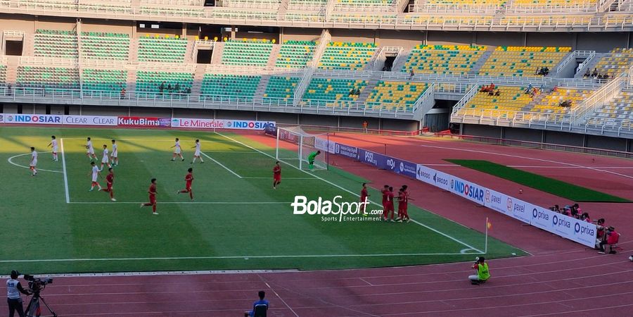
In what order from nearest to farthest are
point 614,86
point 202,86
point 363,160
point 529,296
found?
point 529,296
point 363,160
point 614,86
point 202,86

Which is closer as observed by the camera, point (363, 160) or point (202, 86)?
point (363, 160)

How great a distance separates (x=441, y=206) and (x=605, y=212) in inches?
283

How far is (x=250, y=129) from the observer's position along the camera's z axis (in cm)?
6706

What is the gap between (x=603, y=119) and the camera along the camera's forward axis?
181ft

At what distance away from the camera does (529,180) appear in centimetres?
4162

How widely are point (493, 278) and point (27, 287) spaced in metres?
12.8

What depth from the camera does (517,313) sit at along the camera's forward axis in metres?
19.0

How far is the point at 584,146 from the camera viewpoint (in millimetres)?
56469

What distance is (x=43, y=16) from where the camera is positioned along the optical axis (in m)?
76.9

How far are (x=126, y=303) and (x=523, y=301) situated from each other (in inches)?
402

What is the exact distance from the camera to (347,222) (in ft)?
95.7

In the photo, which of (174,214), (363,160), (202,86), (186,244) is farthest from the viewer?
(202,86)

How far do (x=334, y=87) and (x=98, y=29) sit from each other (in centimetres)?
2592

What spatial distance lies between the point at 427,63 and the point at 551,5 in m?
12.5

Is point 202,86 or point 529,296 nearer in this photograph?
point 529,296

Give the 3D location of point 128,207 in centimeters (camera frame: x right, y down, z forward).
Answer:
(-745, 193, 2998)

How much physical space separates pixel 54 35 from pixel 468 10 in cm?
4113

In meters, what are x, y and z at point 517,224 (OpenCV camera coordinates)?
(8.01, 2.62, 30.20)

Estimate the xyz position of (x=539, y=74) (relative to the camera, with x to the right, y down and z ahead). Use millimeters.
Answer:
(19586, -7372, 66438)

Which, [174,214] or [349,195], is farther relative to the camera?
[349,195]

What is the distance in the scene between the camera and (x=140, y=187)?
113 feet

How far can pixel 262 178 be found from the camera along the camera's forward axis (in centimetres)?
3872
